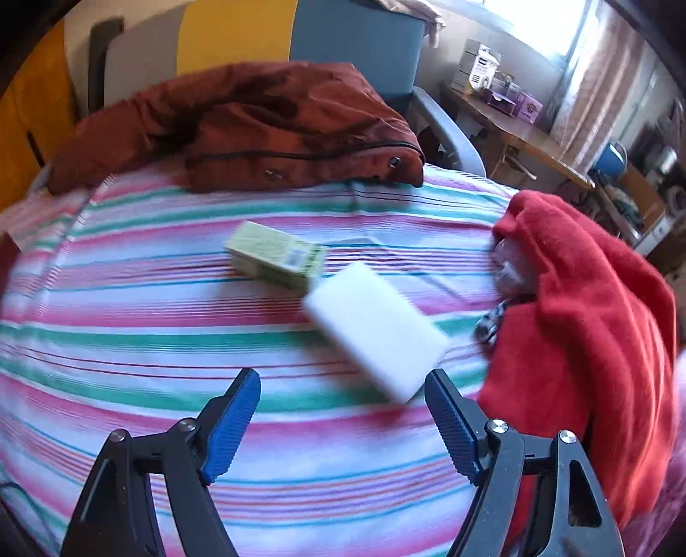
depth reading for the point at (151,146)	24.2 cm.
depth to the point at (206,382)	15.4 cm.
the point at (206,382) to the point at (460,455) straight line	15.5 cm.
